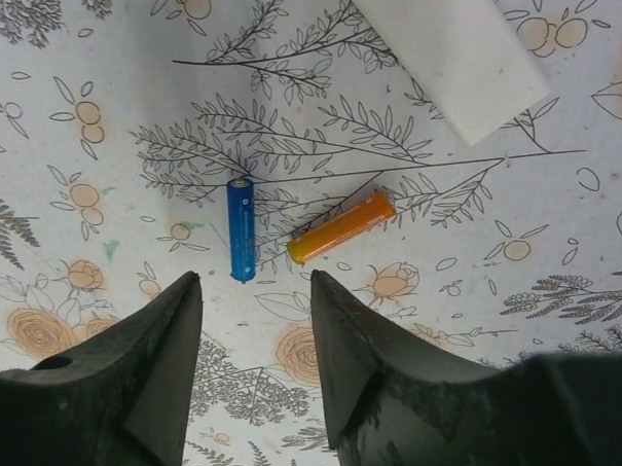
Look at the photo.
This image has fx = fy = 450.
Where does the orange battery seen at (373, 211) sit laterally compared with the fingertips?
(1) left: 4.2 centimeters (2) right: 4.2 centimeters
(2)

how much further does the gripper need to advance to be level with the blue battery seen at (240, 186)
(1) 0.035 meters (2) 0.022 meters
(1)

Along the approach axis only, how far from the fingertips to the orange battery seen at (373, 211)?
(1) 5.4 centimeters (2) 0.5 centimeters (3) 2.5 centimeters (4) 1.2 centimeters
(3)

